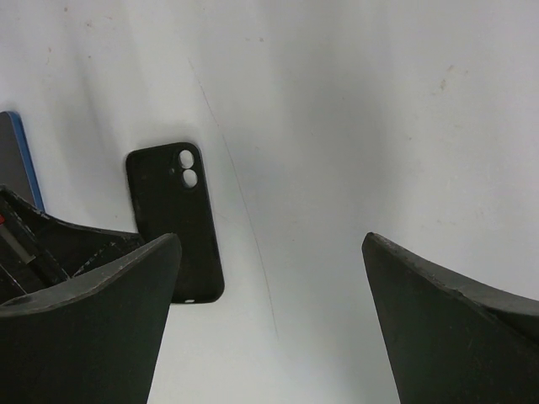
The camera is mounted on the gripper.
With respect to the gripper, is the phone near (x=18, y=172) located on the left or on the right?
Left

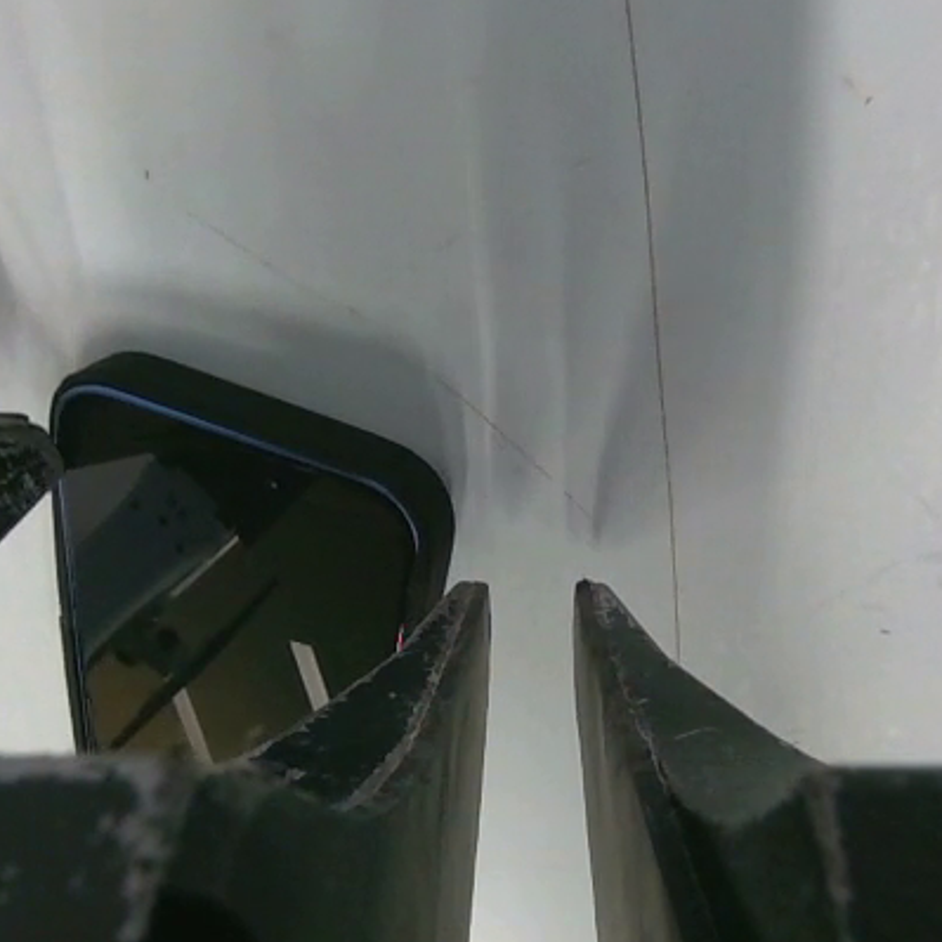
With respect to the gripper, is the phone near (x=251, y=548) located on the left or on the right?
Left

